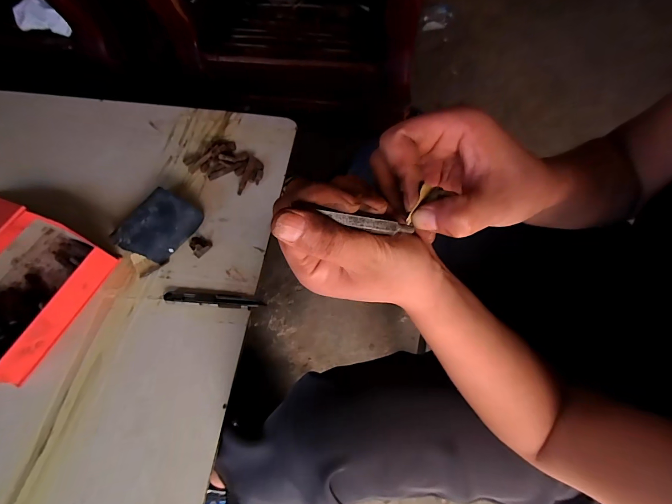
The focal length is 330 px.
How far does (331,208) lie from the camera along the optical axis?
17.2cm

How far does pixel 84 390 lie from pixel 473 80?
1486mm

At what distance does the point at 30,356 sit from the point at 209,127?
0.45m

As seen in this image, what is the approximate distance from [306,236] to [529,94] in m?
1.42

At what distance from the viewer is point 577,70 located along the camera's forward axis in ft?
4.32

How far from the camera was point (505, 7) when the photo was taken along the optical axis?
4.842ft

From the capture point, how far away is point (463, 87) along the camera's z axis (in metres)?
1.27

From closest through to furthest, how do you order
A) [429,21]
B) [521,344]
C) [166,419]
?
1. [521,344]
2. [166,419]
3. [429,21]

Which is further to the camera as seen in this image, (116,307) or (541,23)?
(541,23)

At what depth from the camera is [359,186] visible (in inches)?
7.70

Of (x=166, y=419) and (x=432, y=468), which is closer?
(x=432, y=468)

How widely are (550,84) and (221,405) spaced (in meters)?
1.53

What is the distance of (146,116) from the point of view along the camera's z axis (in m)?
0.64

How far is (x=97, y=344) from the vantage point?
0.47 m

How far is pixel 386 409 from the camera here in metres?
0.28

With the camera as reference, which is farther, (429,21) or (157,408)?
(429,21)

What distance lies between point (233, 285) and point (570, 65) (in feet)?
5.23

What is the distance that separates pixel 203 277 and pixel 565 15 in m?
1.97

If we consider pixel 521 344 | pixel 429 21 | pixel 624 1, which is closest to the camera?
pixel 521 344

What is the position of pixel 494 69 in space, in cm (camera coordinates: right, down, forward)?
(63.0, -72.7, 132.5)

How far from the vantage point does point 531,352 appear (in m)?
0.28

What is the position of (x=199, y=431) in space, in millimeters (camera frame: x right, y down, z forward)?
(-171, 226, 418)

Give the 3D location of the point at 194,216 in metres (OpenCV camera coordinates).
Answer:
(-0.225, -0.057, 0.530)
